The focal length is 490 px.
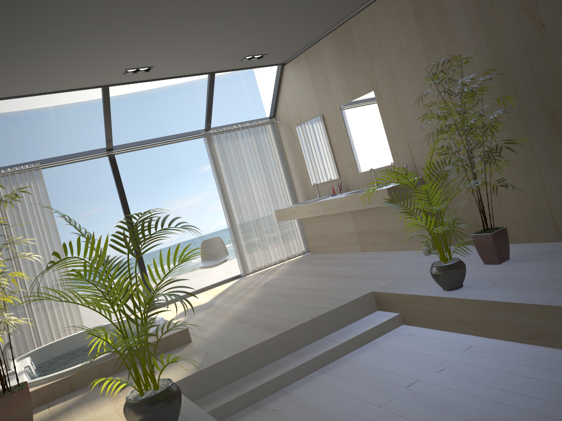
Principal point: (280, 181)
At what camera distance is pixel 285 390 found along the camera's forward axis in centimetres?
329

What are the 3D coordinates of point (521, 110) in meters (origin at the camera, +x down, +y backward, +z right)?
(-0.60, -4.10, 2.03)

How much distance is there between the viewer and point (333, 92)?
20.1 ft

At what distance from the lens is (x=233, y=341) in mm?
3835

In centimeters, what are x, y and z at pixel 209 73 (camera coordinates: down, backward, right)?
(-140, -630, -93)

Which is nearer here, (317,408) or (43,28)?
(317,408)

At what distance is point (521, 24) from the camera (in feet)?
12.9

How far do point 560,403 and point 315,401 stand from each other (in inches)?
53.2

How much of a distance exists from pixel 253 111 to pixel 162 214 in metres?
4.85

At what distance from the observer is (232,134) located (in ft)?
22.7

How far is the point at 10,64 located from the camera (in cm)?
428

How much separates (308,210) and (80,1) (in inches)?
145

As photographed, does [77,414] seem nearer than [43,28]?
Yes

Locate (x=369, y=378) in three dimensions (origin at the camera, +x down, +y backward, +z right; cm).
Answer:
(127, -312, 57)

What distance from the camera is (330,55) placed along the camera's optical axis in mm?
6005

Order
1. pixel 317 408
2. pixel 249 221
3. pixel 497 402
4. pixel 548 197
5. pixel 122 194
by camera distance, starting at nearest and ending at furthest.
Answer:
pixel 497 402, pixel 317 408, pixel 548 197, pixel 122 194, pixel 249 221

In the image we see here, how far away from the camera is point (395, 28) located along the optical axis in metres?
5.04

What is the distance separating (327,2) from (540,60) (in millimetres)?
2099

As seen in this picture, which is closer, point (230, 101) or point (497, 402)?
point (497, 402)

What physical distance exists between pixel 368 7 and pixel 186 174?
12.4 metres

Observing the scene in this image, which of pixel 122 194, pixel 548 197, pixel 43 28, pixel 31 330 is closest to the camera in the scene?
pixel 43 28

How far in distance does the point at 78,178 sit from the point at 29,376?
39.7 feet

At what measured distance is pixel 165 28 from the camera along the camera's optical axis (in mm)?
4436
